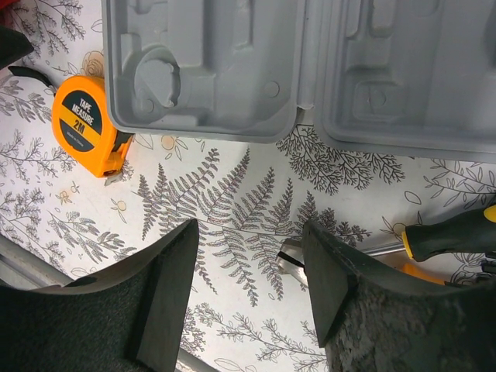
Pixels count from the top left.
Input: Which way should the camera pan to push the orange tape measure further from the centre of the view, left or right?
Output: right
Input: To slide the orange tape measure away from the centre of the photo, which side of it should you push on, right or left?
Output: right
